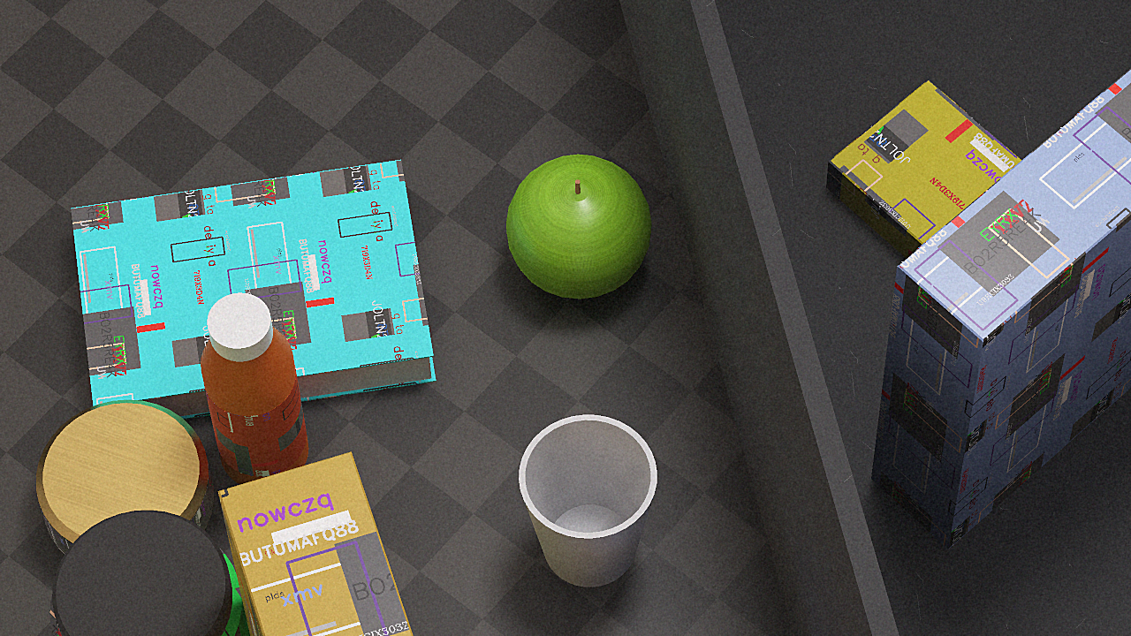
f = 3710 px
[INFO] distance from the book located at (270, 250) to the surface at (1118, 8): 0.47 meters.
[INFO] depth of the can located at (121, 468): 1.82 meters.
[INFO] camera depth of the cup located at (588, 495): 1.84 meters.
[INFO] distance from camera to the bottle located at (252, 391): 1.77 meters.
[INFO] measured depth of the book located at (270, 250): 1.89 meters.
